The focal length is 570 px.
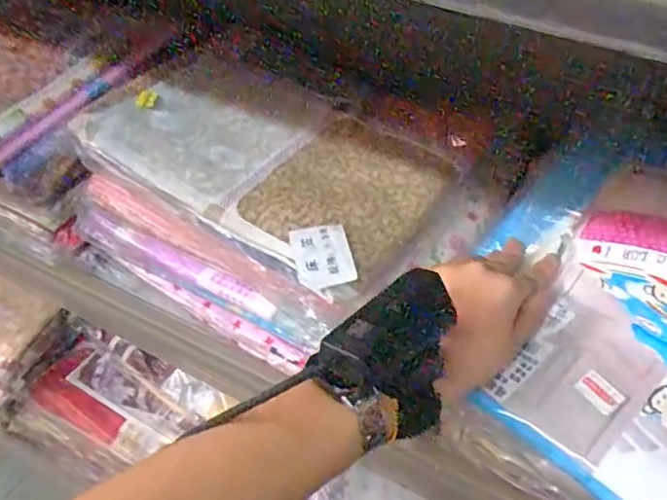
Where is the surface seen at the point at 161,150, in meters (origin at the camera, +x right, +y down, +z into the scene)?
(-0.145, -0.084, 0.481)

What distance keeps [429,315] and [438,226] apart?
0.168 meters

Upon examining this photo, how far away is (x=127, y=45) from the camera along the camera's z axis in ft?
1.815

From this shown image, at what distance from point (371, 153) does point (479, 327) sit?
7.46 inches

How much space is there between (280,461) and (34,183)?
37.8 cm

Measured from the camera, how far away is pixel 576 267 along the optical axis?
378 mm

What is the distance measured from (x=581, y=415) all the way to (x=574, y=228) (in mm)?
136

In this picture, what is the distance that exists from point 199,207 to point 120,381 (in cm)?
35.6

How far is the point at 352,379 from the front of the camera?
0.915 ft

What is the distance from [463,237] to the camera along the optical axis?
0.458 metres

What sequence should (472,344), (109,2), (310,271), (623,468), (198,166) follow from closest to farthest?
(623,468), (472,344), (310,271), (198,166), (109,2)

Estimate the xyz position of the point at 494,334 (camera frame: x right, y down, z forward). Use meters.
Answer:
(0.096, 0.051, 0.342)

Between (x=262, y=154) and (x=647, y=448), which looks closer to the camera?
(x=647, y=448)

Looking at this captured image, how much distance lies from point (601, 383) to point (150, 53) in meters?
0.482

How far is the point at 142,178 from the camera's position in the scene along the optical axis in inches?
18.24

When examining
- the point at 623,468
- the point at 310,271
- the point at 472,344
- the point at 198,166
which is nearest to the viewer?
the point at 623,468

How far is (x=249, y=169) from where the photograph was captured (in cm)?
46.7

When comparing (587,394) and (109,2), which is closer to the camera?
(587,394)

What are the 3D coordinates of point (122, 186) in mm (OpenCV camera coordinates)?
(-178, -54, 479)

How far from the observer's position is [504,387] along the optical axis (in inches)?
13.42

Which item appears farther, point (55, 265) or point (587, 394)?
point (55, 265)

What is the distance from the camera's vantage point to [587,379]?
328 millimetres

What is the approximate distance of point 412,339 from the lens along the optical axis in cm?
28.9
